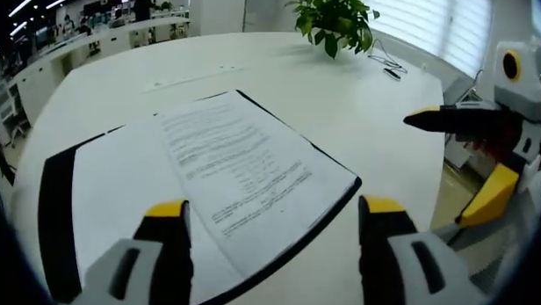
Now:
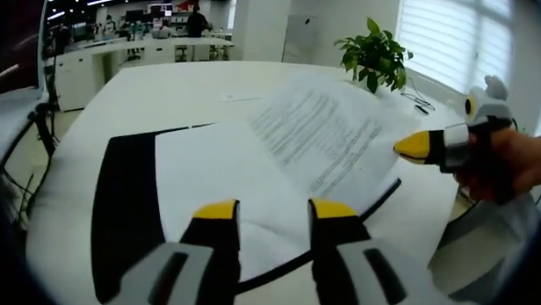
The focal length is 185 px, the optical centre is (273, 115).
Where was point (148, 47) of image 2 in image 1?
[103, 38]
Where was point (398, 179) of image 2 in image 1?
[357, 178]
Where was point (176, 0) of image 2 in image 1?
out of view
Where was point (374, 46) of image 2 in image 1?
[333, 6]
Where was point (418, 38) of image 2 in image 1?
[387, 0]
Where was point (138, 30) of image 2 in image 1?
[97, 22]
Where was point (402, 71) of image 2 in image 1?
[367, 32]
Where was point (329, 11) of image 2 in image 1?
out of view
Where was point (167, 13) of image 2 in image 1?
out of view
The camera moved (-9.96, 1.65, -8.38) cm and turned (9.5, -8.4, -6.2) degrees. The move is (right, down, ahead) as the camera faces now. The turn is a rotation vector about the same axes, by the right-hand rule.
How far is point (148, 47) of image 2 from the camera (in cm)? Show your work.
Match in image 1: (103, 38)
Lens distortion: too large to triangulate
Estimated depth: about 173.2 cm
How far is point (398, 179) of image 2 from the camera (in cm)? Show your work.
Match in image 1: (357, 178)
Lens distortion: too large to triangulate
Estimated depth: about 28.2 cm
